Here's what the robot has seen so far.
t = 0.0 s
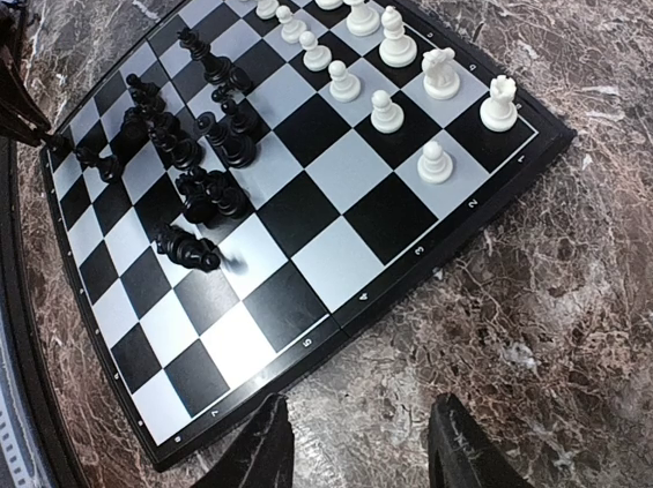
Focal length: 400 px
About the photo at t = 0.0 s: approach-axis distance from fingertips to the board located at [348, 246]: 9.3 cm
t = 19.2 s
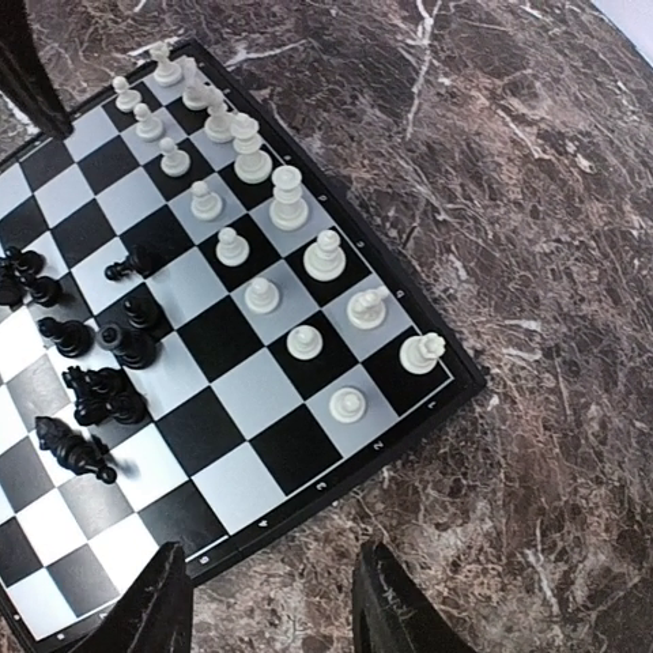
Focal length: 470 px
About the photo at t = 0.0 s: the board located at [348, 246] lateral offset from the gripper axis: 0.6 cm to the left
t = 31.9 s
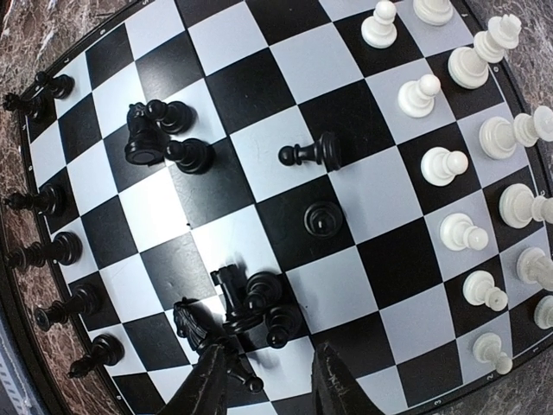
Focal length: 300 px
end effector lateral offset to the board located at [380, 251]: 4.6 cm to the right
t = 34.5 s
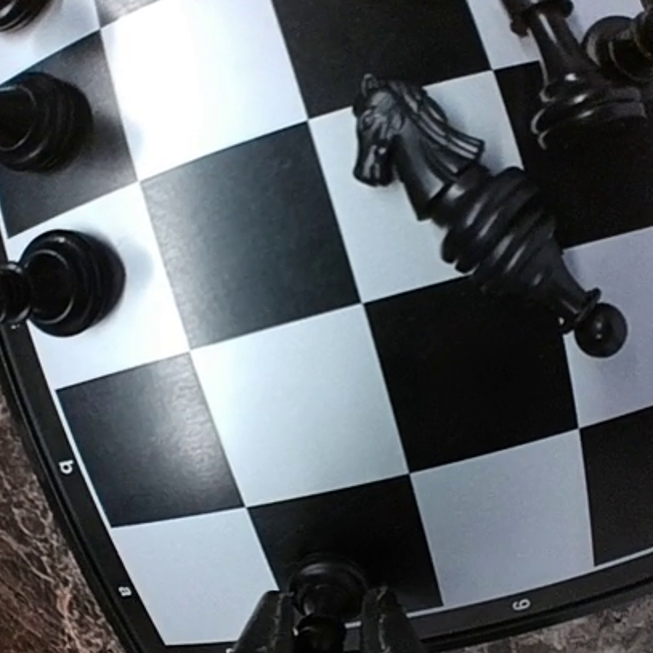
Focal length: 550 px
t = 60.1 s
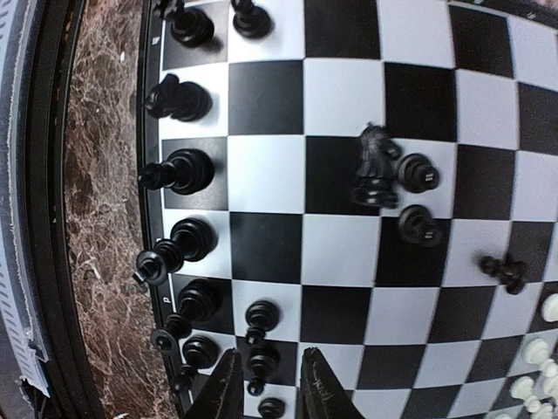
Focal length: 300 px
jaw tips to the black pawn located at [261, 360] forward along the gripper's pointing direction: 2.7 cm
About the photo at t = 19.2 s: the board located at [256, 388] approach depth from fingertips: 11.9 cm
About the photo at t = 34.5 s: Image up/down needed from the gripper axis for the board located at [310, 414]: up
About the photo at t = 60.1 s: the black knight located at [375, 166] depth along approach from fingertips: 3.8 cm
